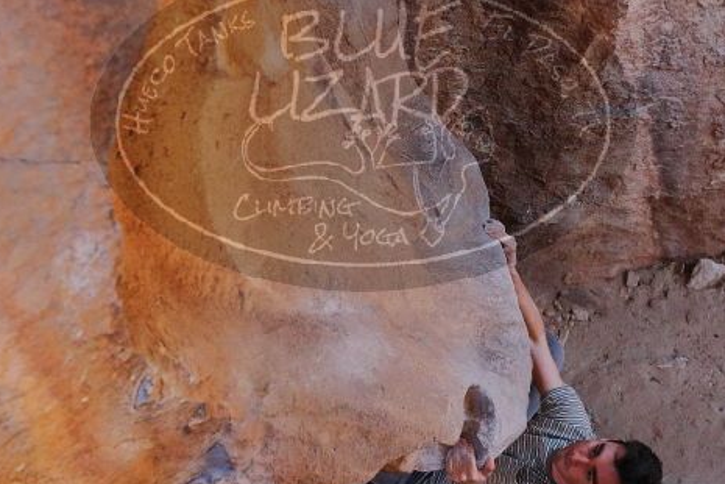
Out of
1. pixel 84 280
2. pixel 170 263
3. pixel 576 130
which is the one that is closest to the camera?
pixel 84 280

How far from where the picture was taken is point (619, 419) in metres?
2.84

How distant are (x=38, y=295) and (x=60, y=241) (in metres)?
0.07

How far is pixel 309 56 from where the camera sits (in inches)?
68.3

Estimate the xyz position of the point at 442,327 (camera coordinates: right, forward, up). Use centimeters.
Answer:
(16, 196, -17)

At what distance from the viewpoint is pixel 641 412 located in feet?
9.33

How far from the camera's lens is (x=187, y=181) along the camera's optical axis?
1467mm

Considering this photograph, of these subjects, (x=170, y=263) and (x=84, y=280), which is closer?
(x=84, y=280)

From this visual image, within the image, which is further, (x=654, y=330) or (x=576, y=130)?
(x=654, y=330)

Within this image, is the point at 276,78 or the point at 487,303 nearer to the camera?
the point at 276,78

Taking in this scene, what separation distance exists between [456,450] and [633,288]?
4.42 ft

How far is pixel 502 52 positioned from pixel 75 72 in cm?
128

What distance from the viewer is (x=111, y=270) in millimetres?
1262

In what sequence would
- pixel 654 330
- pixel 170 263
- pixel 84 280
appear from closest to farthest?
pixel 84 280
pixel 170 263
pixel 654 330

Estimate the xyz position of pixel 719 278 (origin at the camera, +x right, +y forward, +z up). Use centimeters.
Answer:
(109, 297, -11)

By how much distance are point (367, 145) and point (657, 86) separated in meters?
0.84

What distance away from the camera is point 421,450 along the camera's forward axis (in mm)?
1794

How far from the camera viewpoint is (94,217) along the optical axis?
48.8 inches

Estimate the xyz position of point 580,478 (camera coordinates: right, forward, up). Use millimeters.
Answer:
(496, 2189, -536)

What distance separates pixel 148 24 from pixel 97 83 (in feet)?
0.33

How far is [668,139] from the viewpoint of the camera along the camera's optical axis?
251 centimetres

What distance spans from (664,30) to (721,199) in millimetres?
697

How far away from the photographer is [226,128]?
1.54 metres
